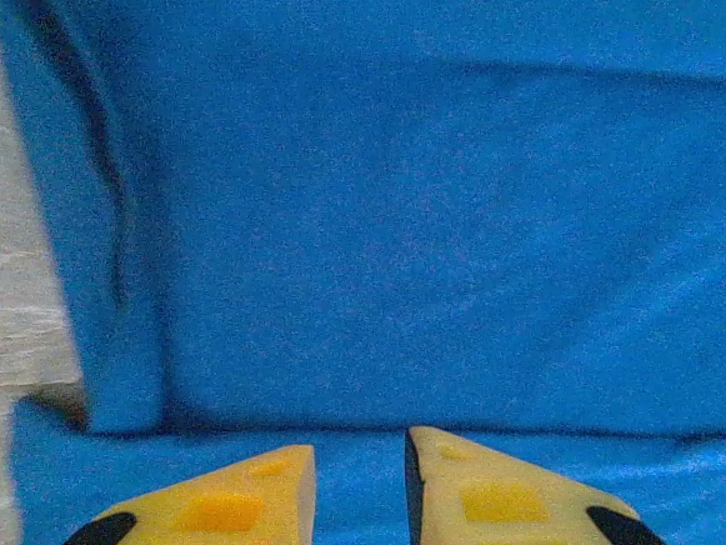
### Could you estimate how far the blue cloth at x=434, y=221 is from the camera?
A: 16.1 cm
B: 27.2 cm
A

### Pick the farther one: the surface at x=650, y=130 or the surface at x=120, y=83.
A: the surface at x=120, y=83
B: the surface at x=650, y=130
B

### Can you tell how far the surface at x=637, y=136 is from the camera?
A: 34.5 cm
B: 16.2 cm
B

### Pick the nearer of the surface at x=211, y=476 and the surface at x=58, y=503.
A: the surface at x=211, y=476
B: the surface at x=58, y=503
A

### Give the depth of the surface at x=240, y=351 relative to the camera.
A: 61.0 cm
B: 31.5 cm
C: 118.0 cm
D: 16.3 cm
D

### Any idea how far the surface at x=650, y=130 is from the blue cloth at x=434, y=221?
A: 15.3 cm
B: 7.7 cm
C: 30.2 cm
B

